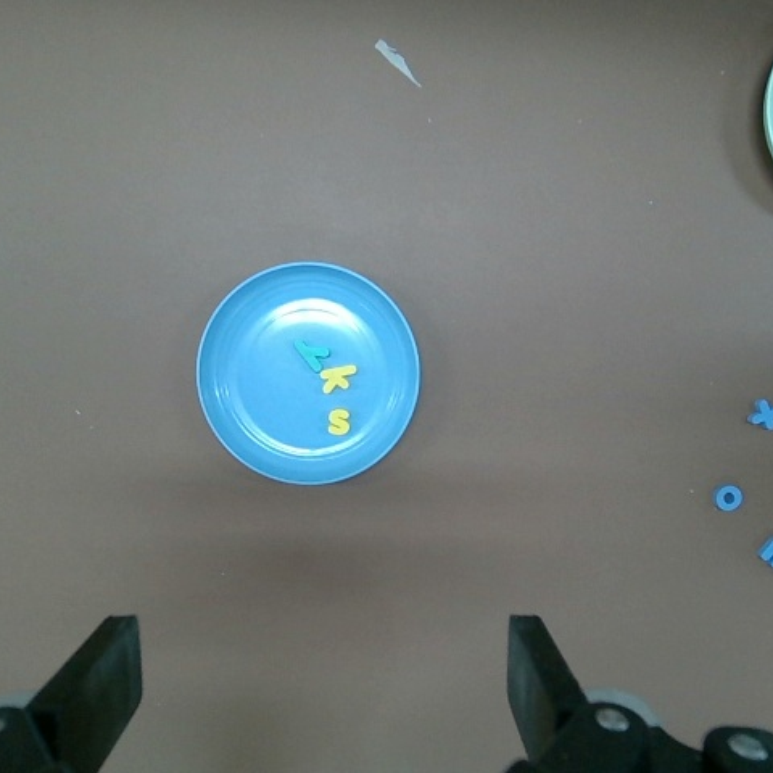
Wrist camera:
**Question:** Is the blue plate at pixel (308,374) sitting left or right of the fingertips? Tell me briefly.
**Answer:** It's left for the blue plate at pixel (308,374).

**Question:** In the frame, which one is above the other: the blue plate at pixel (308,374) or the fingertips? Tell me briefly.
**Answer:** The blue plate at pixel (308,374) appears above the fingertips in the frame.

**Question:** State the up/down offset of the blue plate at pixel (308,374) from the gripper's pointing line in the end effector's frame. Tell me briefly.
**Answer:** It's 0.044m up.

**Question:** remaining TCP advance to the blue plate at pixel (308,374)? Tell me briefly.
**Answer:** 0.411m ahead.

